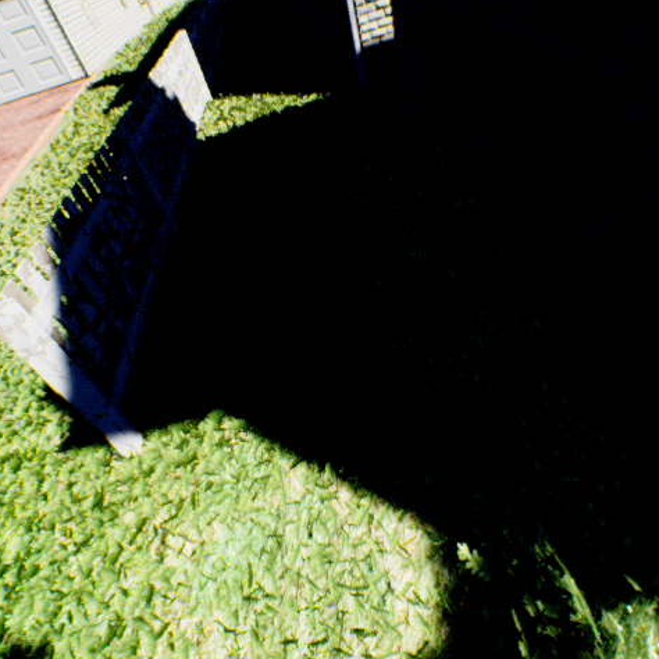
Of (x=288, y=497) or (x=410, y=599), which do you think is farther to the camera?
(x=288, y=497)

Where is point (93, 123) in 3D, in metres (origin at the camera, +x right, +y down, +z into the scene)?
(-5.51, -4.83, 9.90)

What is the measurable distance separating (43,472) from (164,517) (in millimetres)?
1430

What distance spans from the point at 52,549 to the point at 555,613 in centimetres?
309

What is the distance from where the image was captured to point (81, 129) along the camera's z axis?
1018 cm

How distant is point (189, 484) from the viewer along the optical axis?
2944 millimetres

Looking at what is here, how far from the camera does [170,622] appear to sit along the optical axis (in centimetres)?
245

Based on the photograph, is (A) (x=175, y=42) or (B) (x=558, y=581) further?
(A) (x=175, y=42)

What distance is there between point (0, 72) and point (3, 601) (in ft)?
59.0

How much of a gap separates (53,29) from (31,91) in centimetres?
233

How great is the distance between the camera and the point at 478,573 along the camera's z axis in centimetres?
220

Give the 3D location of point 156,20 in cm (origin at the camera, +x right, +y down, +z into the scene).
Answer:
(-918, -1637, 2223)

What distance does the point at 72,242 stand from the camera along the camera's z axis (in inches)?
120

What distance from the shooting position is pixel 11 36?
13632 mm

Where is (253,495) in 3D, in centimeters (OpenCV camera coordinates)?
(-49, 104, 287)

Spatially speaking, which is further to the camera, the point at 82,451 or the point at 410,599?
the point at 82,451

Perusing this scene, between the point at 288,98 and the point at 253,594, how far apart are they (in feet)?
25.5

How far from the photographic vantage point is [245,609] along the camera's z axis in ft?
8.17

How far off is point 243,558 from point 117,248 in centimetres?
263

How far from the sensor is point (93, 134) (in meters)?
9.30

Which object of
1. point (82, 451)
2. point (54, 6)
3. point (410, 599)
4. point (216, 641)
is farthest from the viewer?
point (54, 6)

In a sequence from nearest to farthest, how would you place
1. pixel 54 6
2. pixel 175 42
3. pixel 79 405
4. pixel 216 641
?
pixel 216 641 < pixel 79 405 < pixel 175 42 < pixel 54 6

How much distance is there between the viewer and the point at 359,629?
2.34m
